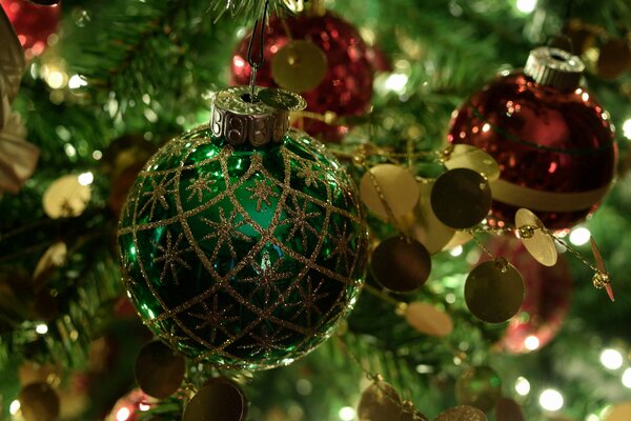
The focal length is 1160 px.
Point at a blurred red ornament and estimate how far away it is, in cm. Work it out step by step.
Position in the image: (543, 140)
Endpoints: (513, 73), (576, 222)
Size in pixels = √((576 − 513)² + (222 − 73)²) = 162 px
Real size ≈ 5.5 cm
Depth = focal length × real size / size in pixels = 1160 × 5.5 / 162 = 39.4 cm
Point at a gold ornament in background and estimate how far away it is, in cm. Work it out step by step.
Position in the image: (427, 222)
Endpoints: (419, 182), (435, 253)
Size in pixels = √((435 − 419)² + (253 − 182)²) = 73 px
Real size ≈ 2.4 cm
Depth = focal length × real size / size in pixels = 1160 × 2.4 / 73 = 38.1 cm
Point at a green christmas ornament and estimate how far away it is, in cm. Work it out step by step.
Position in the image: (244, 237)
Endpoints: (233, 365), (257, 92)
Size in pixels = √((257 − 233)² + (365 − 92)²) = 274 px
Real size ≈ 7.9 cm
Depth = focal length × real size / size in pixels = 1160 × 7.9 / 274 = 33.4 cm
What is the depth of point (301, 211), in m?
0.333
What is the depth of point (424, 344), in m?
0.471
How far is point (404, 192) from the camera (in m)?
0.381
